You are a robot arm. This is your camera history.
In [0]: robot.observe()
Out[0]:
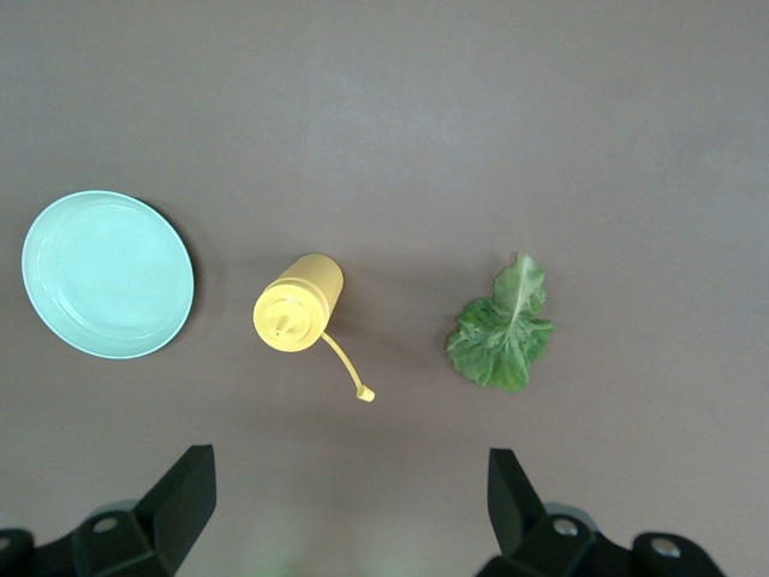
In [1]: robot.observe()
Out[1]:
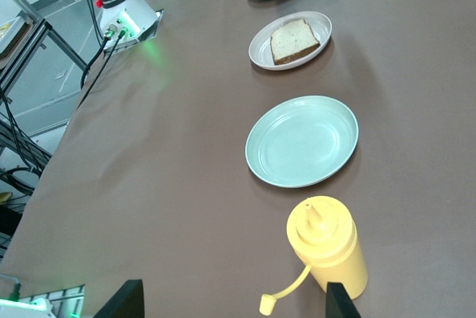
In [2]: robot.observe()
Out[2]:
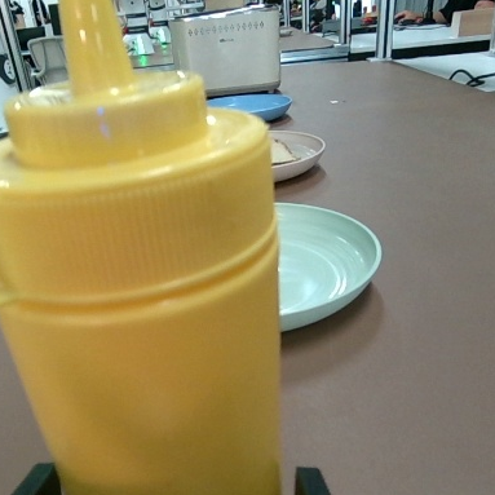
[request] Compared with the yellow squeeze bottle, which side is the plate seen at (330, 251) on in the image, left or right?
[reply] Right.
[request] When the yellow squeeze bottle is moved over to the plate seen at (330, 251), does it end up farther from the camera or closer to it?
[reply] Farther.
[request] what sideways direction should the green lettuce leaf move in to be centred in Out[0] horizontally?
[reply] Left.
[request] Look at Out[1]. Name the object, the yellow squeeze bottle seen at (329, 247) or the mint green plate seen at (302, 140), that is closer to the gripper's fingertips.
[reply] The yellow squeeze bottle.
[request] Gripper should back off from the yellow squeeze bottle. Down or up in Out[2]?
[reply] Down.
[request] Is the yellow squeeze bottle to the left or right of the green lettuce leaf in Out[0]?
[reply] Left.
